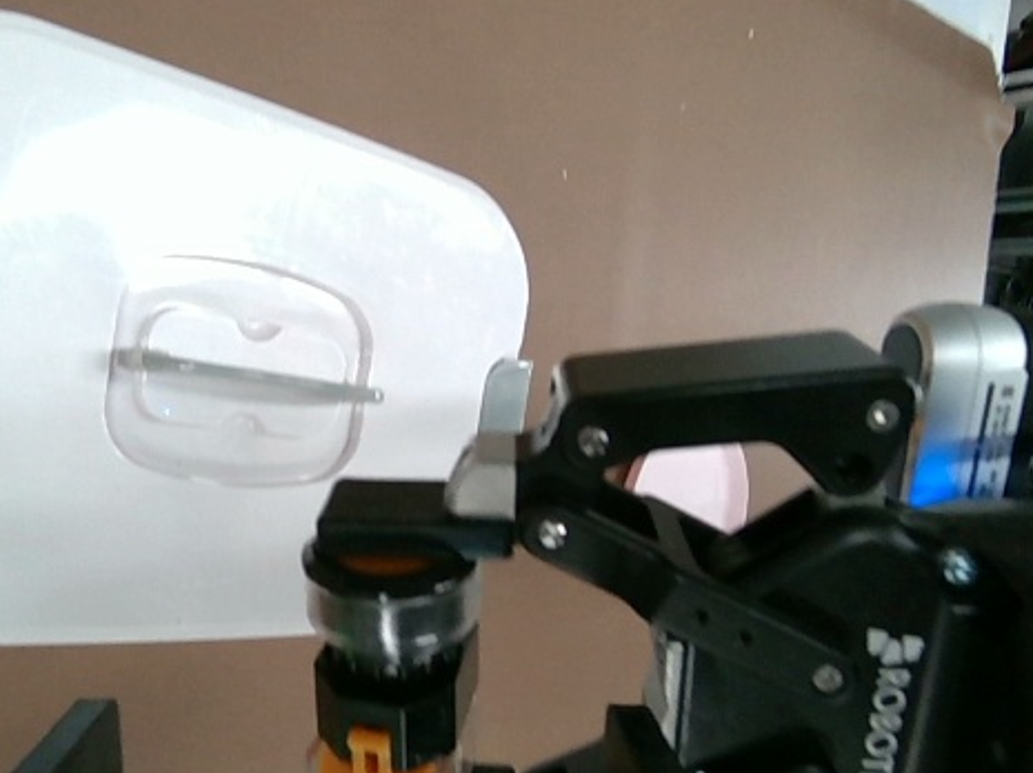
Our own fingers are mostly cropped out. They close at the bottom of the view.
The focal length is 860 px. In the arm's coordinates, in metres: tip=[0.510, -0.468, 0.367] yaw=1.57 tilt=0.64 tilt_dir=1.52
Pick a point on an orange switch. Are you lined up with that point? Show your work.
Orange switch: at (389, 718)
Spot straight below the gripper: (56, 541)
Error right in the picture: about 0.014 m
Error up in the picture: about -0.001 m
Picture right, in the arm's axes = (cos(yaw), sin(yaw)) = (cos(1.57), sin(1.57)) = (0.001, 1.000)
Picture up, in the arm's axes = (-sin(yaw), cos(yaw)) = (-1.000, 0.001)
Move = error right * picture right + error up * picture up = 0.014 * (0.001, 1.000) + (-0.001) * (-1.000, 0.001) = (0.001, 0.014) m
Target = tip + move = (0.510, -0.468) + (0.001, 0.014) = (0.511, -0.454) m
Length of the move = sqrt(0.001^2 + 0.014^2) = 0.014 m
Lined up (within 0.02 m)? 0.014 < 0.02, so yes
